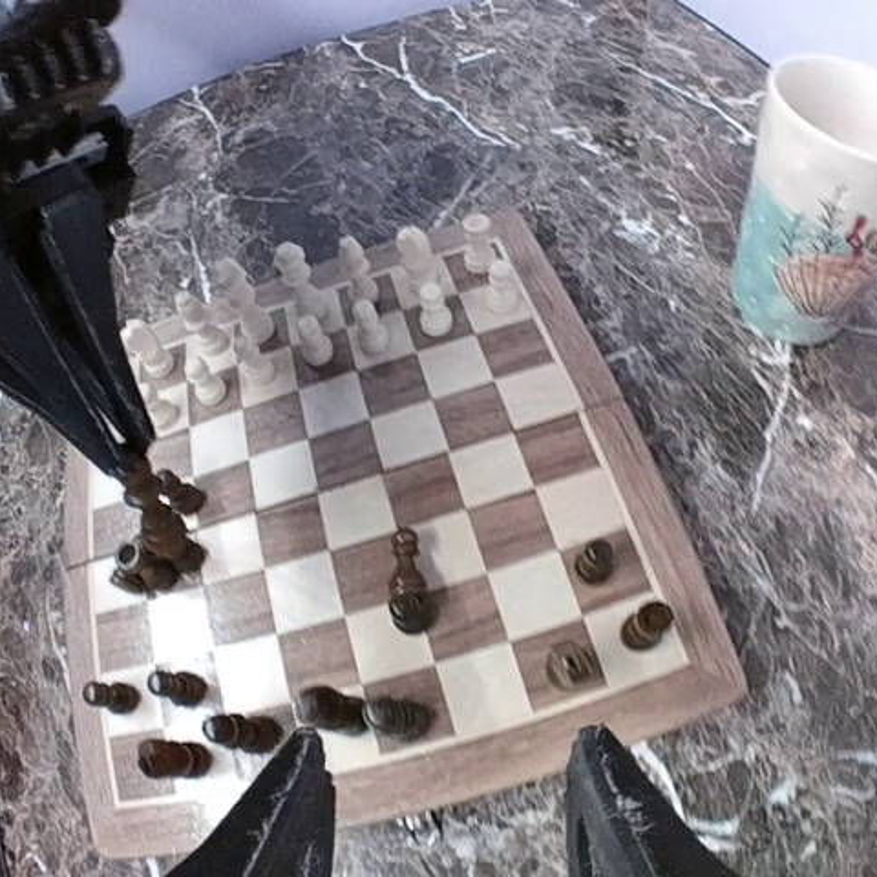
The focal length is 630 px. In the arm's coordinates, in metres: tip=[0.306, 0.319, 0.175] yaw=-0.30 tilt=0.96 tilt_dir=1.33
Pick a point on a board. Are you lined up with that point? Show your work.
Board: at (486, 437)
Where the gripper would land if lowered vertically: (485, 758)
Error right in the picture ≈ 0.004 m
Error up in the picture ≈ 0.137 m
Picture right, in the arm's axes = (cos(yaw), sin(yaw)) = (cos(-0.30), sin(-0.30)) = (0.955, -0.296)
Picture up, in the arm's axes = (-sin(yaw), cos(yaw)) = (0.296, 0.955)
Move = error right × picture right + error up × picture up = 0.004 × (0.955, -0.296) + 0.137 × (0.296, 0.955) = (0.044, 0.130) m
Goal = tip + move = (0.306, 0.319) + (0.044, 0.130) = (0.350, 0.449) m
Distance to move = √(0.044² + 0.130²) = 0.137 m
Lined up (within 0.02 m)? 0.137 ≥ 0.02, so no
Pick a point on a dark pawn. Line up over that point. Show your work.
Dark pawn: at (117, 698)
Where the gripper would land if lowered vertically: (485, 758)
Error right in the picture ≈ -0.157 m
Error up in the picture ≈ 0.015 m
Picture right, in the arm's axes = (cos(yaw), sin(yaw)) = (cos(-0.30), sin(-0.30)) = (0.955, -0.296)
Picture up, in the arm's axes = (-sin(yaw), cos(yaw)) = (0.296, 0.955)
Move = error right × picture right + error up × picture up = -0.157 × (0.955, -0.296) + 0.015 × (0.296, 0.955) = (-0.145, 0.061) m
Goal = tip + move = (0.306, 0.319) + (-0.145, 0.061) = (0.161, 0.380) m
Distance to move = √((-0.145)² + 0.061²) = 0.157 m
Already lined up (within 0.02 m)? 0.157 ≥ 0.02, so no
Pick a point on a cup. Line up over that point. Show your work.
Cup: at (859, 165)
Where the gripper would land if lowered vertically: (485, 758)
Error right in the picture ≈ 0.164 m
Error up in the picture ≈ 0.191 m
Picture right, in the arm's axes = (cos(yaw), sin(yaw)) = (cos(-0.30), sin(-0.30)) = (0.955, -0.296)
Picture up, in the arm's axes = (-sin(yaw), cos(yaw)) = (0.296, 0.955)
Move = error right × picture right + error up × picture up = 0.164 × (0.955, -0.296) + 0.191 × (0.296, 0.955) = (0.213, 0.134) m
Goal = tip + move = (0.306, 0.319) + (0.213, 0.134) = (0.519, 0.453) m
Distance to move = √(0.213² + 0.134²) = 0.252 m
Already lined up (within 0.02 m)? 0.252 ≥ 0.02, so no
